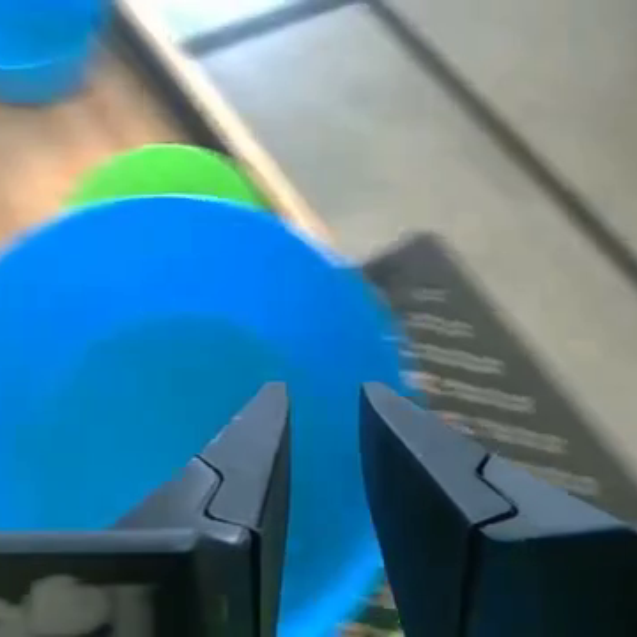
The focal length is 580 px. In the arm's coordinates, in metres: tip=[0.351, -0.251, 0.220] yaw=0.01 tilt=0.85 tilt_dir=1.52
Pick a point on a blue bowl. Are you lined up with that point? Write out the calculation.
Blue bowl: at (161, 303)
Where the gripper would land, going straight down: (309, 473)
Error right in the picture: about -0.043 m
Error up in the picture: about 0.044 m
Picture right, in the arm's axes = (cos(yaw), sin(yaw)) = (cos(0.01), sin(0.01)) = (1.000, 0.010)
Picture up, in the arm's axes = (-sin(yaw), cos(yaw)) = (-0.010, 1.000)
Move = error right * picture right + error up * picture up = -0.043 * (1.000, 0.010) + 0.044 * (-0.010, 1.000) = (-0.043, 0.044) m
New position = tip + move = (0.351, -0.251) + (-0.043, 0.044) = (0.308, -0.207) m
Distance to move = sqrt((-0.043)^2 + 0.044^2) = 0.062 m
Lined up (within 0.02 m)? 0.062 >= 0.02, so no
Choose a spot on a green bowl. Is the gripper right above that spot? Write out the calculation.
Green bowl: at (161, 168)
Where the gripper would land, going straight down: (309, 473)
Error right in the picture: about -0.076 m
Error up in the picture: about 0.217 m
Picture right, in the arm's axes = (cos(yaw), sin(yaw)) = (cos(0.01), sin(0.01)) = (1.000, 0.010)
Picture up, in the arm's axes = (-sin(yaw), cos(yaw)) = (-0.010, 1.000)
Move = error right * picture right + error up * picture up = -0.076 * (1.000, 0.010) + 0.217 * (-0.010, 1.000) = (-0.078, 0.216) m
New position = tip + move = (0.351, -0.251) + (-0.078, 0.216) = (0.273, -0.035) m
Distance to move = sqrt((-0.078)^2 + 0.216^2) = 0.230 m
Lined up (within 0.02 m)? 0.230 >= 0.02, so no
